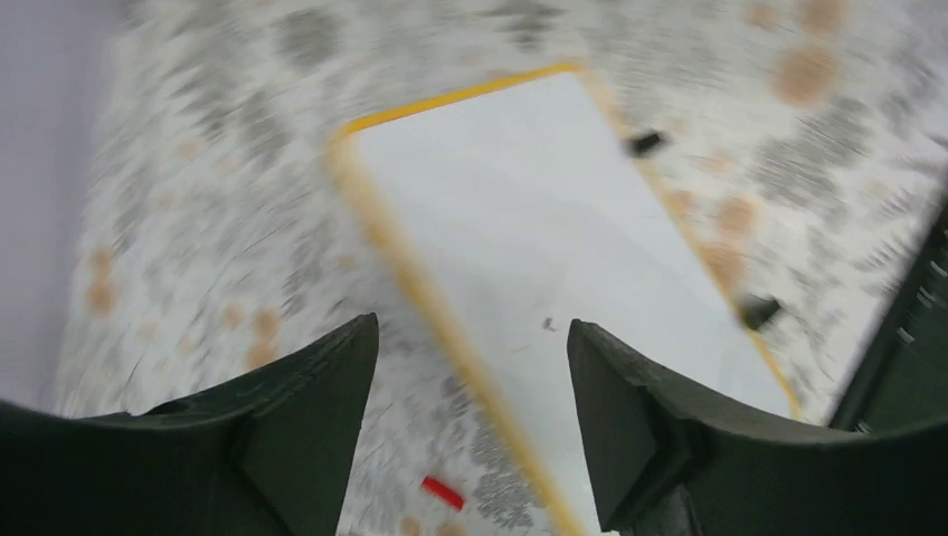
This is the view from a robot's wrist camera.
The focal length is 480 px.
Is the board @ (x=537, y=223) to the gripper's left or to its right?
Answer:
Right for the board @ (x=537, y=223).
find the forward offset of the board @ (x=537, y=223) from the fingertips along the approach axis
Measure in cm.
Answer:
11.1cm ahead.
